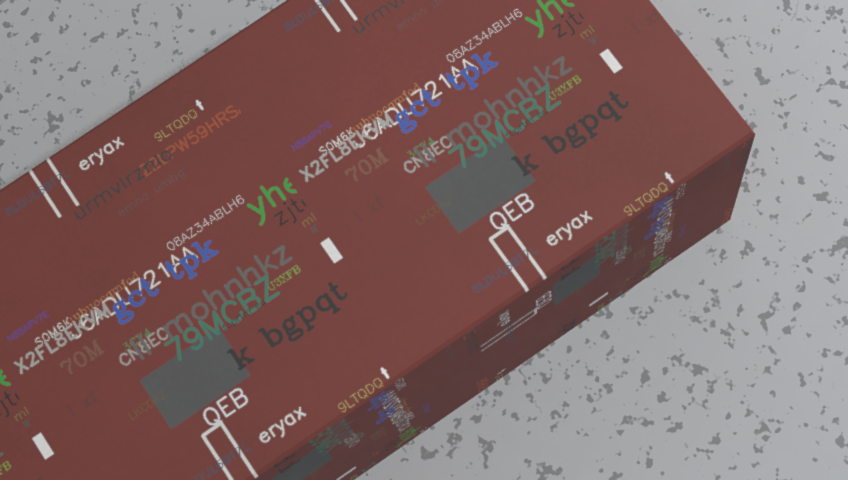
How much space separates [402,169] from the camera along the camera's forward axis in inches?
14.93

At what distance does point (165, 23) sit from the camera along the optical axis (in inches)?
18.26

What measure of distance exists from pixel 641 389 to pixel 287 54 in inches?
4.59

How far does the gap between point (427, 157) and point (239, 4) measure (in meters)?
0.105

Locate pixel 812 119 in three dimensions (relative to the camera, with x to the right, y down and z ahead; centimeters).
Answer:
(9.4, -2.9, 44.4)

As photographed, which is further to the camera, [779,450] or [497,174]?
[779,450]

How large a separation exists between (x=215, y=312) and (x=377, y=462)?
7.2cm

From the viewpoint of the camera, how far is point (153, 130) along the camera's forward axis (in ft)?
1.266

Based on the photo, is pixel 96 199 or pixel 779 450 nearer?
pixel 96 199

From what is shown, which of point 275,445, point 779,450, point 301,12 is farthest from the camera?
point 779,450

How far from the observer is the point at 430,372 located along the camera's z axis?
0.381 m

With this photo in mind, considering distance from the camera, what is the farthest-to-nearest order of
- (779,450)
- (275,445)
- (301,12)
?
(779,450)
(301,12)
(275,445)

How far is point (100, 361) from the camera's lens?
374 millimetres

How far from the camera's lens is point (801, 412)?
42.5 cm

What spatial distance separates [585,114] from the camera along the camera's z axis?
379 millimetres

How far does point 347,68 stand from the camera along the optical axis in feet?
1.267

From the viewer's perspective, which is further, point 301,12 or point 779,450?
point 779,450

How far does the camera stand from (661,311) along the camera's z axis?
434mm

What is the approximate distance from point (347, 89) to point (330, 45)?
1.1cm

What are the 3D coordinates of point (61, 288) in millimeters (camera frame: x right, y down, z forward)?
(-75, 10, 378)

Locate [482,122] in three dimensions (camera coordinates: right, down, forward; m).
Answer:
(0.012, -0.024, 0.381)

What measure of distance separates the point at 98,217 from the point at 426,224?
69 millimetres
